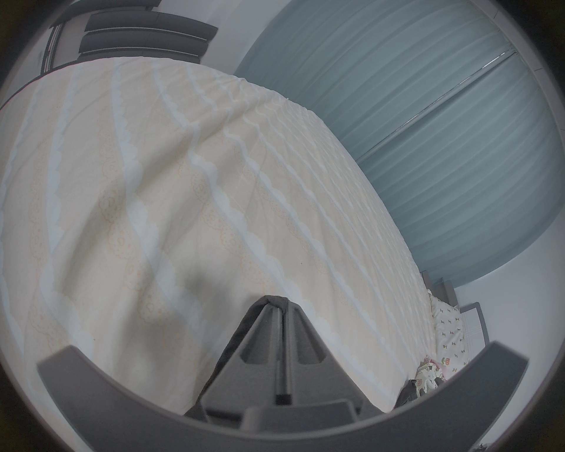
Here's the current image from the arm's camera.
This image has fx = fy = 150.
Given the spot at pixel (x=359, y=300) and the spot at pixel (x=148, y=209), the farther one from the lens is the spot at pixel (x=359, y=300).
Given the spot at pixel (x=330, y=151) and the spot at pixel (x=418, y=180), the farther one from the lens is the spot at pixel (x=418, y=180).
Given the spot at pixel (x=335, y=194) and the spot at pixel (x=197, y=247), the farther one from the lens is the spot at pixel (x=335, y=194).
The camera is separated from the spot at pixel (x=342, y=300) by 18.3 centimetres.
